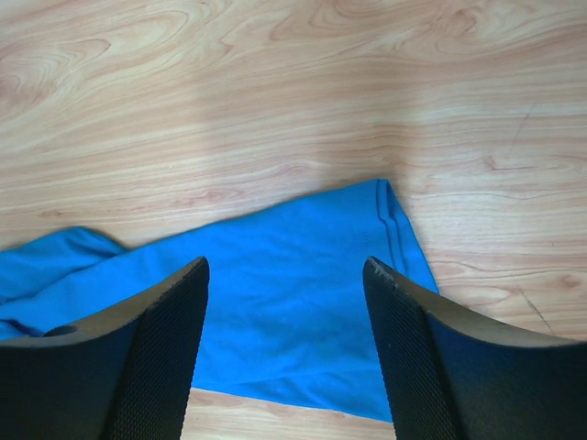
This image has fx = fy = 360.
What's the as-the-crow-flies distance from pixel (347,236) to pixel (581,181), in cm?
12.9 cm

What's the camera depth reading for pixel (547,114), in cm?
18.2 cm

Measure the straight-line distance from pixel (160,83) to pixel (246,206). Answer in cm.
10.0 cm

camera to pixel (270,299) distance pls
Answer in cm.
25.6 cm

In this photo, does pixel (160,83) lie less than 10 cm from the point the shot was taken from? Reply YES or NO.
NO

